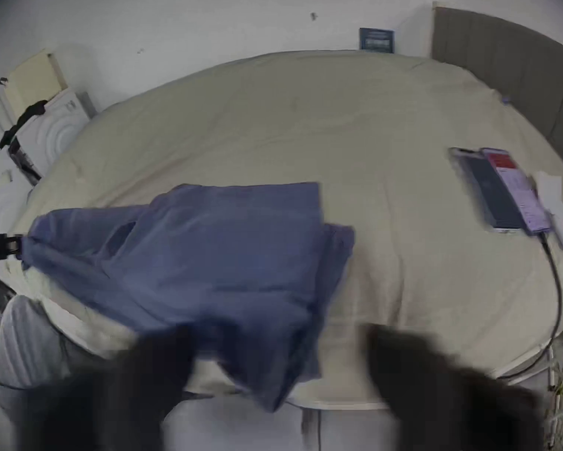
the point at x=464, y=202 camera depth:
0.209 m
the point at x=222, y=115 distance from viewpoint:
0.415 m
closest between the point at x=193, y=148 and the point at x=265, y=161:
the point at x=265, y=161
camera range to the point at x=213, y=65:
0.697 m
the point at x=193, y=148 → the point at x=265, y=161 length:
0.152 m
the point at x=360, y=232 z distance from camera:
0.204 m
